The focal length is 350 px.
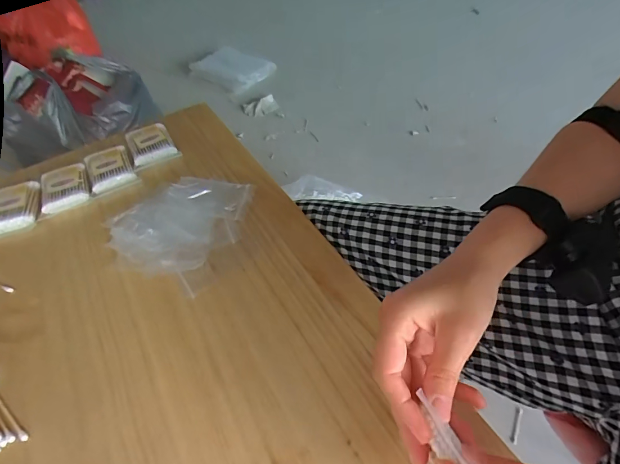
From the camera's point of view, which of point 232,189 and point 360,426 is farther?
point 232,189

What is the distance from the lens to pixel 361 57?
1.150m

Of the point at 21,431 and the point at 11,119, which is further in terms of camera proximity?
the point at 11,119

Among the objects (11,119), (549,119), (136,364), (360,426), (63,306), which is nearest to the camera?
(360,426)

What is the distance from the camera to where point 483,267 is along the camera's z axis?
0.811 ft

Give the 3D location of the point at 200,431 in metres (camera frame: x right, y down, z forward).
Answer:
(-0.089, 0.162, 0.283)

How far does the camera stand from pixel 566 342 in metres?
0.317

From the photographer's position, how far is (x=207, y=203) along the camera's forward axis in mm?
425

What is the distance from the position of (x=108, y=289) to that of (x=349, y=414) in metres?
0.277

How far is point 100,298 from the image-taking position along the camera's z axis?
368 millimetres

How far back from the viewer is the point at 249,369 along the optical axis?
0.312 m

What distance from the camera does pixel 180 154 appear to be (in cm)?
50.4

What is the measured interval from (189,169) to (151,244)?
14.5 centimetres

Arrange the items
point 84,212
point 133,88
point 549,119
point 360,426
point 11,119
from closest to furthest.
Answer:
point 360,426
point 84,212
point 11,119
point 133,88
point 549,119

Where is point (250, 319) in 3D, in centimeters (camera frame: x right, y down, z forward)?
(-5.8, 8.6, 34.3)

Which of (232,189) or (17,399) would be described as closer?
(17,399)

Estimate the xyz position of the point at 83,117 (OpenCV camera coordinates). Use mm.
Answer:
(-679, -345, 1046)

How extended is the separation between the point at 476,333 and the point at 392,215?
0.203 meters

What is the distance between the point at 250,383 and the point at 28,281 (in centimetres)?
28.4

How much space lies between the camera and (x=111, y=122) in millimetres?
1071

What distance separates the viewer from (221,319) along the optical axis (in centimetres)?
34.2

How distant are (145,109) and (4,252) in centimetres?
110.0

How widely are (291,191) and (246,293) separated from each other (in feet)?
1.829
